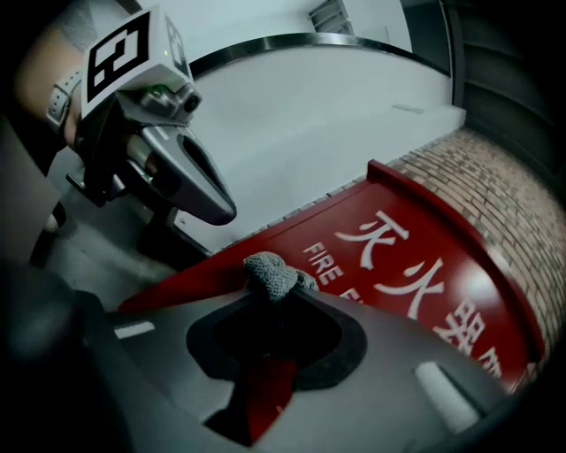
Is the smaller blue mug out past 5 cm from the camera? No smaller blue mug visible.
Do you see a grey cloth wad anywhere? Yep.
distance from camera to the surface at (386,150)? In centimeters, please. Digits only. 45.3
